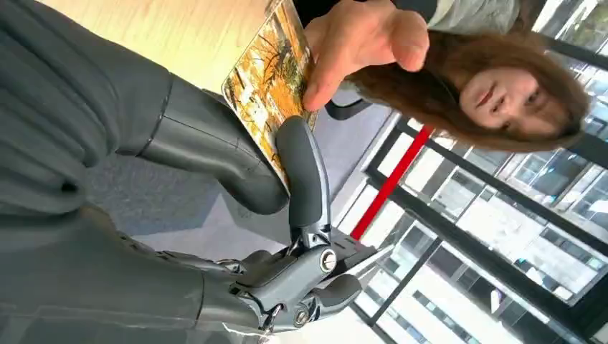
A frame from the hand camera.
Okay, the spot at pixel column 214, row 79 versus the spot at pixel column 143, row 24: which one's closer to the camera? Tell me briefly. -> The nearer one is the spot at pixel column 143, row 24.
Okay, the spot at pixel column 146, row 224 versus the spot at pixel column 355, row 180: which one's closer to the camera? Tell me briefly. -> The nearer one is the spot at pixel column 146, row 224.
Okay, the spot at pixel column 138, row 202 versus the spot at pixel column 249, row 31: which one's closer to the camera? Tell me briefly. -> The nearer one is the spot at pixel column 249, row 31.
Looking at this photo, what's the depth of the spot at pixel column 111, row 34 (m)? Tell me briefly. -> It's roughly 0.38 metres from the lens.
